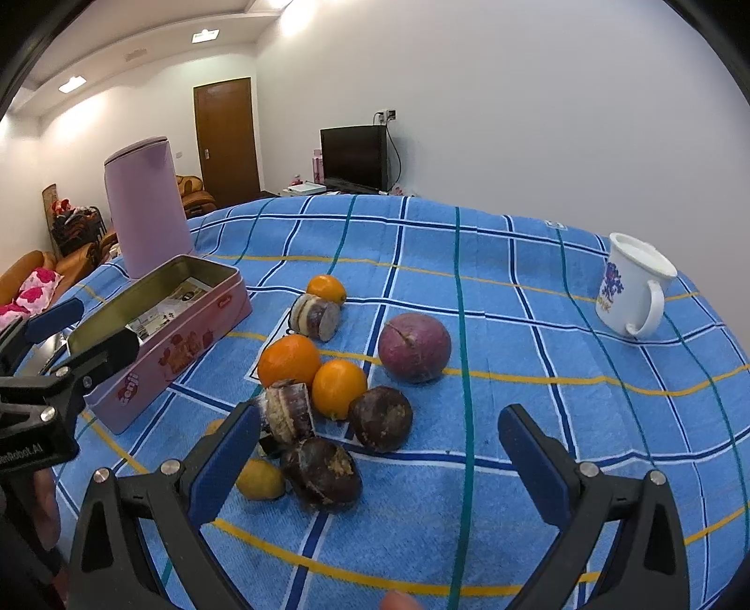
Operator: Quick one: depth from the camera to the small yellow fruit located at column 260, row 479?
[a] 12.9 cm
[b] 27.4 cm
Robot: [a]
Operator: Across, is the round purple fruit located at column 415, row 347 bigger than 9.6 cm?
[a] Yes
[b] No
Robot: [b]
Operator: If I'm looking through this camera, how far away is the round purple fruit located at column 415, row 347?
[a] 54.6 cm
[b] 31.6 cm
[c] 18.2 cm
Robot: [c]
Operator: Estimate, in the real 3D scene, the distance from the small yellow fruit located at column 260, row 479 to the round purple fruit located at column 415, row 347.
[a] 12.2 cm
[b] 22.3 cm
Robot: [a]
